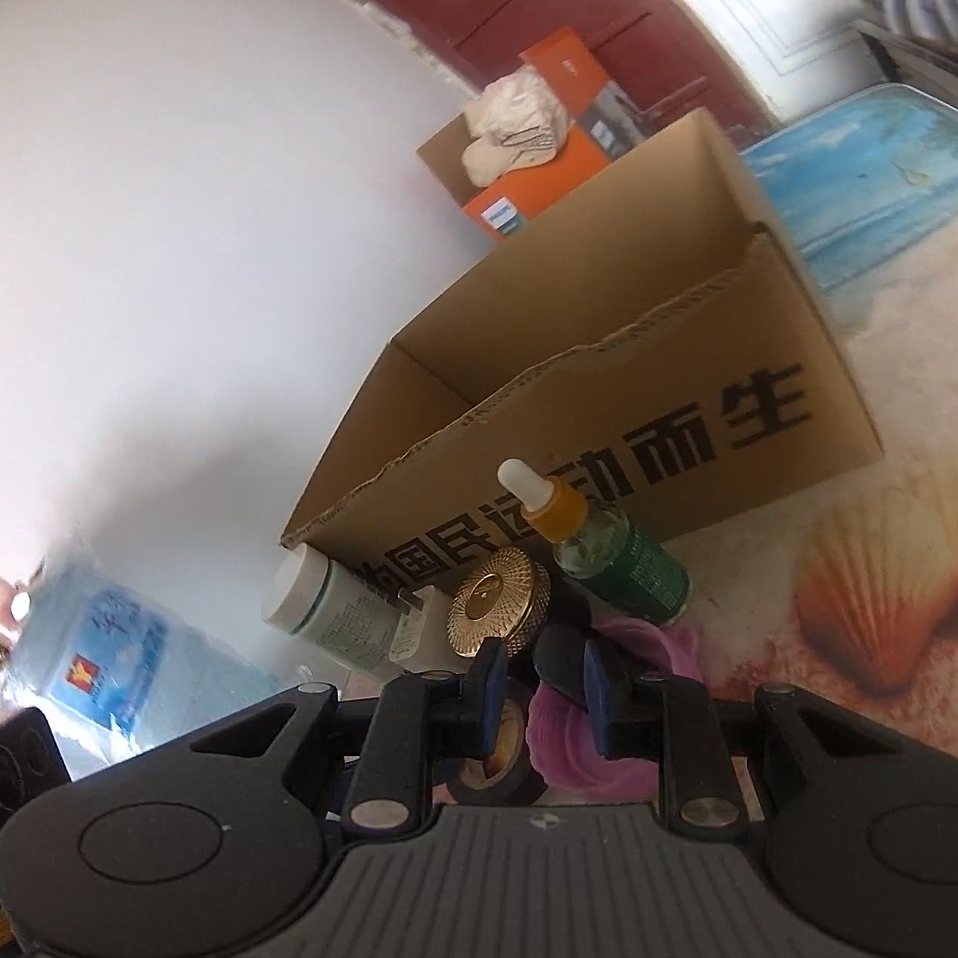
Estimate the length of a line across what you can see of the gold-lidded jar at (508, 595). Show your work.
Physical span: about 5.2 cm
Edge pixels: (466, 656), (533, 561)
Apparent span = sqrt((533 - 466)^2 + (656 - 561)^2) = 116 px
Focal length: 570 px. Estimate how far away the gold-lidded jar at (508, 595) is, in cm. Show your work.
Distance = focal length * physical span / apparent span = 570 * 5.2 / 116 = 25.6 cm
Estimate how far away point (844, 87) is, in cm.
129.7
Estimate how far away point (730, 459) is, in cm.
20.9
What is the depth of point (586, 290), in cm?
38.2
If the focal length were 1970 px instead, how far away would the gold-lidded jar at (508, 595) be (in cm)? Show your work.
Distance = focal length * physical span / apparent span = 1970 * 5.2 / 116 = 88.3 cm
